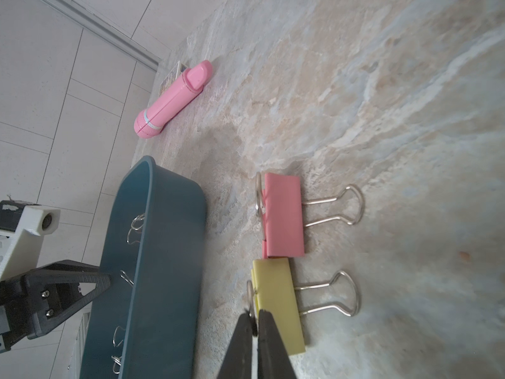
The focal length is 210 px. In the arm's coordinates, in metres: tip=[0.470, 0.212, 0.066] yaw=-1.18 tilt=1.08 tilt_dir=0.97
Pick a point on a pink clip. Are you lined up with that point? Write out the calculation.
Pink clip: pixel (279, 203)
Going straight down, the gripper lands at: (312, 314)
Offset right in the picture ≈ -0.004 m
Offset up in the picture ≈ 0.060 m
Picture right, in the arm's axes = (cos(yaw), sin(yaw)) = (cos(-1.18), sin(-1.18)) = (0.381, -0.925)
Picture up, in the arm's axes = (-sin(yaw), cos(yaw)) = (0.925, 0.381)
Move = offset right × picture right + offset up × picture up = -0.004 × (0.381, -0.925) + 0.060 × (0.925, 0.381) = (0.054, 0.027) m
Target = tip + move = (0.470, 0.212) + (0.054, 0.027) = (0.524, 0.239) m
Length of the move = √(0.054² + 0.027²) = 0.060 m
Lined up (within 0.02 m)? 0.060 ≥ 0.02, so no
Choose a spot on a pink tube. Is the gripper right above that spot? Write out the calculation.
Pink tube: pixel (153, 117)
Going straight down, the gripper lands at: (312, 314)
Offset right in the picture ≈ -0.264 m
Offset up in the picture ≈ 0.272 m
Picture right, in the arm's axes = (cos(yaw), sin(yaw)) = (cos(-1.18), sin(-1.18)) = (0.381, -0.925)
Picture up, in the arm's axes = (-sin(yaw), cos(yaw)) = (0.925, 0.381)
Move = offset right × picture right + offset up × picture up = -0.264 × (0.381, -0.925) + 0.272 × (0.925, 0.381) = (0.151, 0.348) m
Target = tip + move = (0.470, 0.212) + (0.151, 0.348) = (0.621, 0.560) m
Length of the move = √(0.151² + 0.348²) = 0.379 m
Lined up (within 0.02 m)? 0.379 ≥ 0.02, so no
